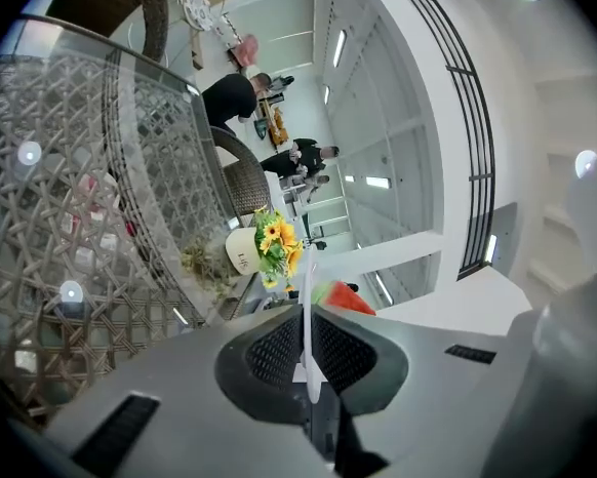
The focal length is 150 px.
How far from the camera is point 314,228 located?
6084 millimetres

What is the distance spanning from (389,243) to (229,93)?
2100 millimetres

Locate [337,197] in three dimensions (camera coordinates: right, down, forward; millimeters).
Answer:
(1510, -1589, 5653)

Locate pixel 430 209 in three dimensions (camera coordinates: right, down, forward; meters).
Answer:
(1.891, -0.400, 1.775)

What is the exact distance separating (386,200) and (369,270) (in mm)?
2293

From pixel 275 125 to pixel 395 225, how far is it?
4764 millimetres

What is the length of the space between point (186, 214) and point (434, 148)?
1999 millimetres

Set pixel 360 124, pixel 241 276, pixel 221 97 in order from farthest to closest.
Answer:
pixel 360 124, pixel 221 97, pixel 241 276

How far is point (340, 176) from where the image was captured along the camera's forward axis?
17.528ft

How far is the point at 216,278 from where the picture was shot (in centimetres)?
31.6

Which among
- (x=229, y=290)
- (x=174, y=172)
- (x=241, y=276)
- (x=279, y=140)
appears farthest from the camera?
(x=279, y=140)

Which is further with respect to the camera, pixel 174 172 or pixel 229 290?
pixel 229 290

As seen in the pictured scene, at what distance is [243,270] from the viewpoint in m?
0.374

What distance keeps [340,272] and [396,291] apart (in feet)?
10.123

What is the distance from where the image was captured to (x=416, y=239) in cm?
152.6

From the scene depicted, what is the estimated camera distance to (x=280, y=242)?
1.108ft

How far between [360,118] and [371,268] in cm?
342.7

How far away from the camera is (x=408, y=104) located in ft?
4.384

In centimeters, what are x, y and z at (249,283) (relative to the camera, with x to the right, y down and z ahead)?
(-13.7, 12.7, 42.0)

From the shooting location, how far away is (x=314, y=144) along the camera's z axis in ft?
6.459

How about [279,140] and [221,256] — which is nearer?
[221,256]

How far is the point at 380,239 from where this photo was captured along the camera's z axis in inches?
161.14

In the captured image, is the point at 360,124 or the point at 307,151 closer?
the point at 307,151
